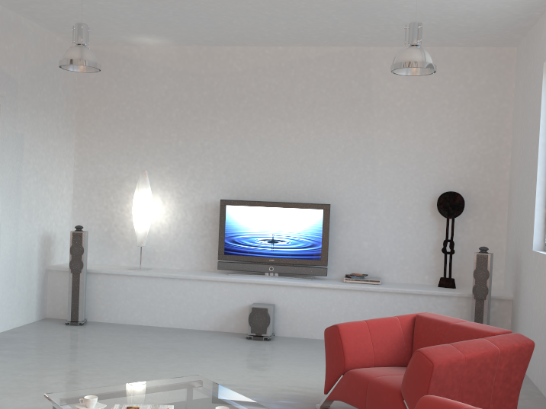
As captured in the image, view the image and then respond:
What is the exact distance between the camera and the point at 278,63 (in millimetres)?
8492

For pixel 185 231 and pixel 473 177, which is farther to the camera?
pixel 185 231

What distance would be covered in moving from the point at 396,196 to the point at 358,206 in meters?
0.47

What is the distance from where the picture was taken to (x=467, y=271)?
8086mm

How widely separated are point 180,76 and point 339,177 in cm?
242

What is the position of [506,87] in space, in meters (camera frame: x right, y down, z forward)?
(2.75, -1.38, 8.03)

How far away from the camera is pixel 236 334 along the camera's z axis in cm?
782

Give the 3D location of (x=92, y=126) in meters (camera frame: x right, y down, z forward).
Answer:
(-2.37, -1.02, 8.89)

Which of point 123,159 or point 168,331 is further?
point 123,159

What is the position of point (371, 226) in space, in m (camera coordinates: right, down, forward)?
(1.21, 0.27, 8.28)

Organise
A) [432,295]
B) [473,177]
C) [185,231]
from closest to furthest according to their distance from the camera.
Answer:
1. [432,295]
2. [473,177]
3. [185,231]

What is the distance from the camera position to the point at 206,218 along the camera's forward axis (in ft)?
28.3

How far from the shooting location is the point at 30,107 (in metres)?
7.82

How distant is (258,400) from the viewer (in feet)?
17.1

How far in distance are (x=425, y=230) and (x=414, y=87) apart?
173 centimetres

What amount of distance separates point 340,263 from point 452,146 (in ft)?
6.37

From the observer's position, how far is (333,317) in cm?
775

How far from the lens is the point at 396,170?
324 inches

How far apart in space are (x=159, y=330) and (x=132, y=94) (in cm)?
309

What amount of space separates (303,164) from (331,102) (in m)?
0.83

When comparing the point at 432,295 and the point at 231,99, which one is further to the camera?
the point at 231,99

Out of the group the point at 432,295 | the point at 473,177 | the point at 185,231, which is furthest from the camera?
the point at 185,231

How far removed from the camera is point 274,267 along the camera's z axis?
823 centimetres
